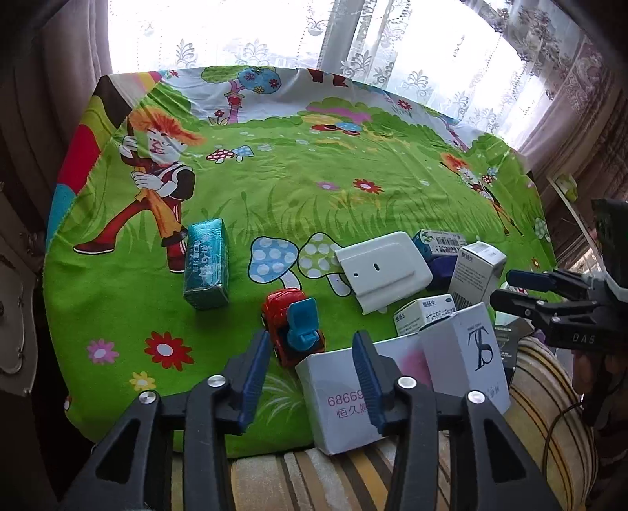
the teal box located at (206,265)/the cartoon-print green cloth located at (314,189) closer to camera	the teal box
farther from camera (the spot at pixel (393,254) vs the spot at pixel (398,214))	the spot at pixel (398,214)
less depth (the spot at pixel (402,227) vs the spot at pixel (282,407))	the spot at pixel (282,407)
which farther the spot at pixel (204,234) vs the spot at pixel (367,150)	the spot at pixel (367,150)
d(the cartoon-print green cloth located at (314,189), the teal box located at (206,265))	16.5 centimeters
